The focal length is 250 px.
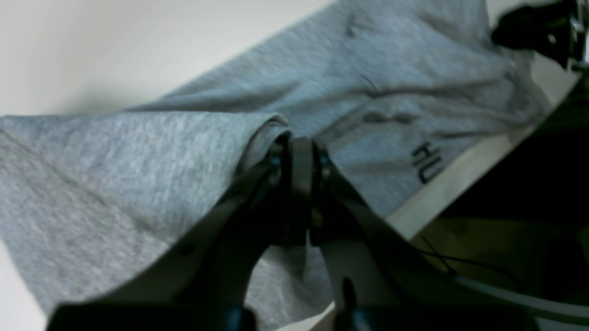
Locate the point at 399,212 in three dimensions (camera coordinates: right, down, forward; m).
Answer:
(0.106, 0.047, 0.265)

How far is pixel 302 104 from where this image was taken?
0.769 ft

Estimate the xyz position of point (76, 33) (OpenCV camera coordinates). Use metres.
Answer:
(-0.157, -0.095, 0.173)

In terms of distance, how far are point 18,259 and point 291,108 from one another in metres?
0.22

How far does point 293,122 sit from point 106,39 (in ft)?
0.50

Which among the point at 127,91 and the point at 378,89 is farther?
the point at 378,89

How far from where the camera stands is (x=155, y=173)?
6.83 inches

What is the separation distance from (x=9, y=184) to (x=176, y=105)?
0.12m

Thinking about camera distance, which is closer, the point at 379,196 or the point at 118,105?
the point at 118,105

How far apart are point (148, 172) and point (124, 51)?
9.3 cm

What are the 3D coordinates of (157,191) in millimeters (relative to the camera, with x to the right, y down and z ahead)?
(-98, 16, 172)

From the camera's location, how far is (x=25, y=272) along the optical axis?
161 millimetres

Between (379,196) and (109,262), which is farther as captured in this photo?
(379,196)

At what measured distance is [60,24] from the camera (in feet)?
0.56

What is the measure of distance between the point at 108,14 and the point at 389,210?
292mm

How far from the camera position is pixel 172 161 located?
0.572 ft

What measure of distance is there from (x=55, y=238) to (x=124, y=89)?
112mm

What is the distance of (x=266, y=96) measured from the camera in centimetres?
22.5

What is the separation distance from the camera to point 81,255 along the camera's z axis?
168 millimetres

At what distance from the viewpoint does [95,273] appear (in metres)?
0.17

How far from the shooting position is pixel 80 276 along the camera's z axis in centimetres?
16.9
